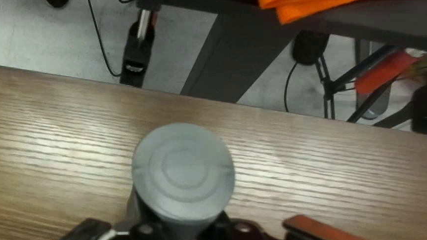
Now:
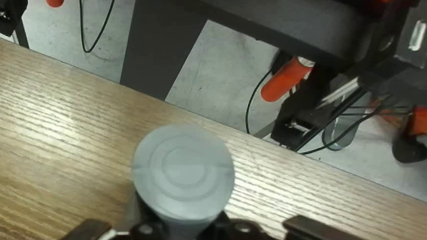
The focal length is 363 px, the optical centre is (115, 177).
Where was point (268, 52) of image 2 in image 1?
hidden
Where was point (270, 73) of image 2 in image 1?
[292, 58]
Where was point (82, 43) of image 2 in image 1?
[108, 68]
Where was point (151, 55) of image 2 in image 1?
[224, 72]
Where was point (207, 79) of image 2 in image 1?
hidden
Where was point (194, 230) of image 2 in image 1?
on the gripper
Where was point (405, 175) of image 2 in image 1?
out of view
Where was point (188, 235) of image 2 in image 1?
on the gripper
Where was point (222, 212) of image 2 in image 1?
on the gripper
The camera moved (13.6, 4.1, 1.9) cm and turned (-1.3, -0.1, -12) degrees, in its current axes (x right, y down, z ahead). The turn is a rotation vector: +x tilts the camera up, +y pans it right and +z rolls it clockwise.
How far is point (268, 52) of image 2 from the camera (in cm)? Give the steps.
In image 1: hidden, so can't triangulate
Depth ~ 101.4 cm
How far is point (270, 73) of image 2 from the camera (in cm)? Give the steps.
In image 1: (292, 58)
Lens distortion: small
Without the rotation = (292, 58) rotated by (1.3, 0.1, 12) degrees = (316, 89)
Disparity in x = 316 - 270 = 46 px
Pixels from centre = 316 - 115 = 201 px
Depth = (focal length * move right - pixels from centre * move ahead) / disparity = (363 * 13.6 - 201 * 1.9) / 46 = (4936.8 - 381.9) / 46 = 4554.9 / 46 = 99.0 cm
